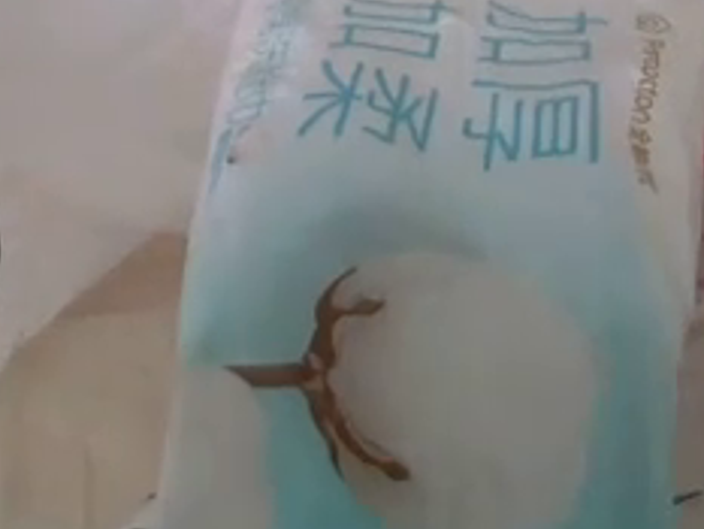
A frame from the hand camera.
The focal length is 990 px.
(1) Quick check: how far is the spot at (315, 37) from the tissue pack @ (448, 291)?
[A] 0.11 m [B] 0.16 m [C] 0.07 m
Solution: [C]
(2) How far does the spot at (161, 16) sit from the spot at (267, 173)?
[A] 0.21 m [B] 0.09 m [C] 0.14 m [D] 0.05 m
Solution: [B]
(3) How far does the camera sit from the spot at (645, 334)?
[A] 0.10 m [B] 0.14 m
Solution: [B]
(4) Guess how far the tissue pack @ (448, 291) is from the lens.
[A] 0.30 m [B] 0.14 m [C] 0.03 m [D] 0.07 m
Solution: [B]
